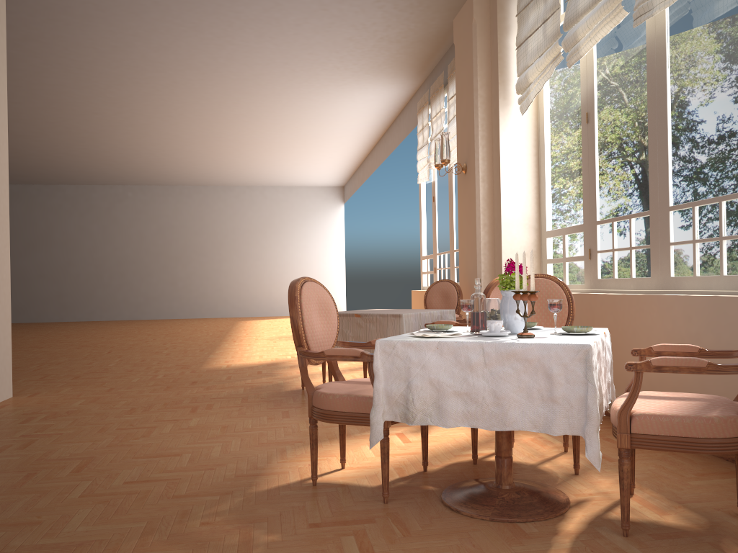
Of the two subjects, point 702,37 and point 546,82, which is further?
point 546,82

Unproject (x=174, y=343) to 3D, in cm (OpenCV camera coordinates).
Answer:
(-317, 97, 1038)

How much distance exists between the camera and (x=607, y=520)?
7.71 feet

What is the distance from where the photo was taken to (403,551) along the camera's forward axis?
6.93 feet

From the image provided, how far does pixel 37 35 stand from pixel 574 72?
646cm

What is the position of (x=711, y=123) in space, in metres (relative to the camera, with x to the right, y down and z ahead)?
(1.82, -0.85, 3.39)

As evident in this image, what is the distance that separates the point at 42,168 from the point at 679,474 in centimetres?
1675

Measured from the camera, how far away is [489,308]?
8.63ft

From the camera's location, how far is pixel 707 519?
7.70 ft

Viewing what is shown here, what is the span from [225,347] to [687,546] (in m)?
8.12

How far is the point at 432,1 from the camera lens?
704 centimetres

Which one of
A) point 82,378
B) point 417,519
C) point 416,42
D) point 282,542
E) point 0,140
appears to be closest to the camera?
point 282,542

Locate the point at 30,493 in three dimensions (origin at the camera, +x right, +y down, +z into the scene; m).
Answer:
(-1.48, 0.92, 2.80)

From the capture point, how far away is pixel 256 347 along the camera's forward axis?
9480 mm

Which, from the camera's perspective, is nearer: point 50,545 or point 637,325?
point 50,545

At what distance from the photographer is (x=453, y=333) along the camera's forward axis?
2.46 meters

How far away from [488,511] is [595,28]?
3.20m

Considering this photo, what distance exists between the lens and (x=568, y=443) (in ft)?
11.4

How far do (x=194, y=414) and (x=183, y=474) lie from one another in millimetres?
1488

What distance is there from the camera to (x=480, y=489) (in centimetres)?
258

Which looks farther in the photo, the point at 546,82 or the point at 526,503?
the point at 546,82

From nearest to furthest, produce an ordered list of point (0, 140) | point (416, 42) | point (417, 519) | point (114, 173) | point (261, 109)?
point (417, 519), point (0, 140), point (416, 42), point (261, 109), point (114, 173)

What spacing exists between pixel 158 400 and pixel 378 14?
16.3 feet
